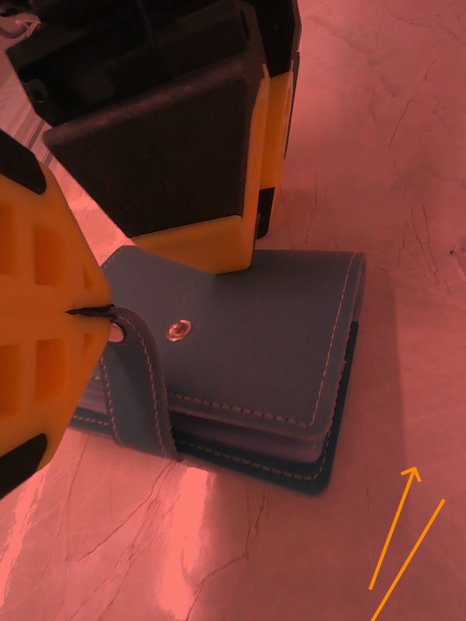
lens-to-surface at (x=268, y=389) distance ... 10.5 cm
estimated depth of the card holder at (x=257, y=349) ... 11.4 cm
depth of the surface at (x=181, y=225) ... 10.9 cm
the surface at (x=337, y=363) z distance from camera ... 10.4 cm
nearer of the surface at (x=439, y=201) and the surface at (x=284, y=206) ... the surface at (x=439, y=201)
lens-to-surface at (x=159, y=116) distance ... 9.0 cm
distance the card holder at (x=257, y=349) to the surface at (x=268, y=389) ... 1.4 cm
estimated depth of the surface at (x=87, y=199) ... 22.6 cm
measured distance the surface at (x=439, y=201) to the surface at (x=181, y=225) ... 9.9 cm
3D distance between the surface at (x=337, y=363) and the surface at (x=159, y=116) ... 7.7 cm
